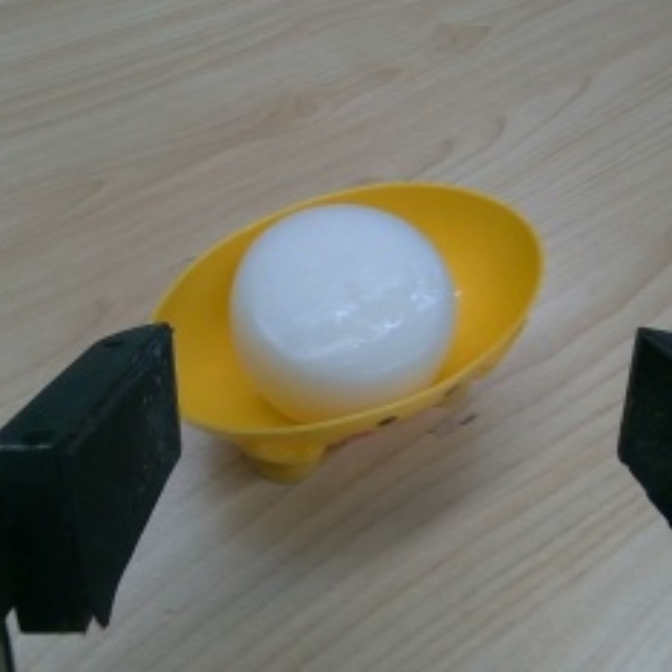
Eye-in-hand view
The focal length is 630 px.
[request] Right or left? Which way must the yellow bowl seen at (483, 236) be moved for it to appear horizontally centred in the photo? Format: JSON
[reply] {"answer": "left"}
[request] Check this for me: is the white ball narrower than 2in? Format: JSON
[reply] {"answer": false}
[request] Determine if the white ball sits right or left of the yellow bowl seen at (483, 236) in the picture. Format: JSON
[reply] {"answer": "left"}
